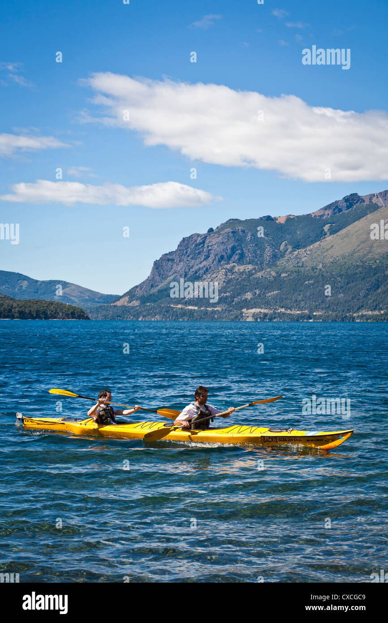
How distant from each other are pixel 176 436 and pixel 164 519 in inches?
263

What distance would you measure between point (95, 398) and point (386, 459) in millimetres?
16333

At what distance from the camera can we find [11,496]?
1169 cm

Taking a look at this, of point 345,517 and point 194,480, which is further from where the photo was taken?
point 194,480

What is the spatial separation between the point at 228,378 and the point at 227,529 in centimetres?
2671

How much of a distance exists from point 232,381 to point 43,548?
26.2 m

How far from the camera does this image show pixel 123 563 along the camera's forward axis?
27.7 ft

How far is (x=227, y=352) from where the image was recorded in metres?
66.6

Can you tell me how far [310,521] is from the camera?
10344mm

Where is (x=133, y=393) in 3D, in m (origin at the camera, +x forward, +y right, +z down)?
(28.39, -3.55, 4.78)

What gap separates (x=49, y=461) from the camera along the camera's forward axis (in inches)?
589

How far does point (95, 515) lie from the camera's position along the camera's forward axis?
1064 cm

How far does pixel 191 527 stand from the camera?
10.0 metres

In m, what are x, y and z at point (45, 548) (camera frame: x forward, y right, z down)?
(9.09, -2.78, 4.43)

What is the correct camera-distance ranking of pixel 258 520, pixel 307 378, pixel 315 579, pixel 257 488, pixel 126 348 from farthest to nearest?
pixel 126 348
pixel 307 378
pixel 257 488
pixel 258 520
pixel 315 579

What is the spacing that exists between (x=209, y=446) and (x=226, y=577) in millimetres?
9077

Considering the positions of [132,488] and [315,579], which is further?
[132,488]

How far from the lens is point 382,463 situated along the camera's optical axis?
47.6ft

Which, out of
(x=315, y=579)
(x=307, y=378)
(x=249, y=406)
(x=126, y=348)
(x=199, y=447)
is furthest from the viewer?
(x=126, y=348)

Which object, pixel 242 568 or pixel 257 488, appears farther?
pixel 257 488

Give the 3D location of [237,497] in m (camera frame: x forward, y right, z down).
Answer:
(11.84, 1.05, 4.53)

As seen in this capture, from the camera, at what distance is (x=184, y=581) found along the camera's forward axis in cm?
788

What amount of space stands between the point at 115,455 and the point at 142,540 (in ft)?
22.4
